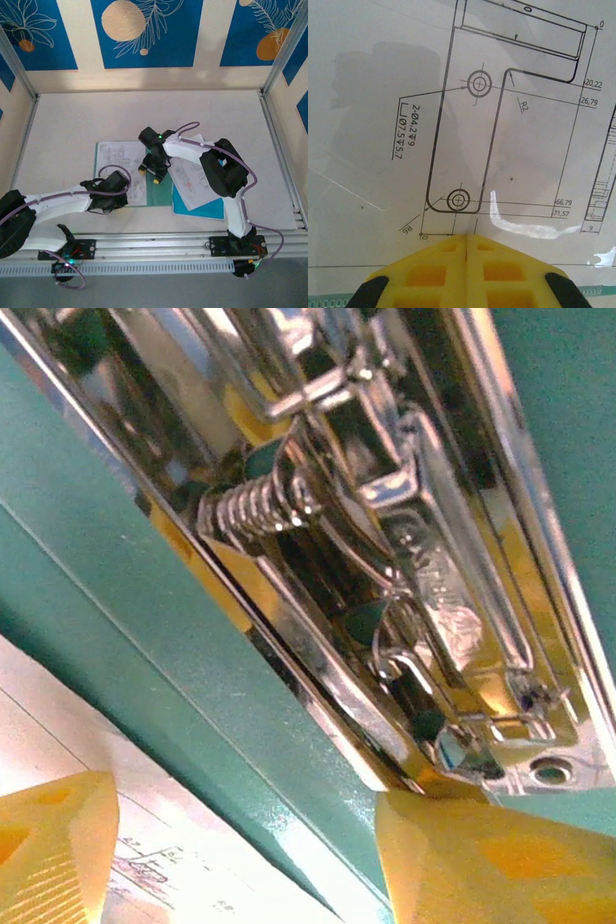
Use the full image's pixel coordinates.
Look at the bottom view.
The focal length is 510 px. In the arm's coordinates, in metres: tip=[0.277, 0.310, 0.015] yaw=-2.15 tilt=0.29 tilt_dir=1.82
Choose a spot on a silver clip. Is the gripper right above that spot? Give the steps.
Silver clip: pixel (376, 562)
Where the gripper would land: (253, 783)
Gap right in the picture ≈ 0.014 m
Gap up in the picture ≈ 0.052 m
Picture right, in the arm's axes = (cos(yaw), sin(yaw)) = (cos(-2.15), sin(-2.15)) = (-0.547, -0.837)
Picture up, in the arm's axes = (-sin(yaw), cos(yaw)) = (0.837, -0.547)
Move = gap right × picture right + gap up × picture up = 0.014 × (-0.547, -0.837) + 0.052 × (0.837, -0.547) = (0.036, -0.040) m
Goal = tip + move = (0.277, 0.310) + (0.036, -0.040) = (0.313, 0.270) m
Distance to move = √(0.036² + (-0.040)²) = 0.054 m
Lined up (within 0.02 m)? 0.054 ≥ 0.02, so no
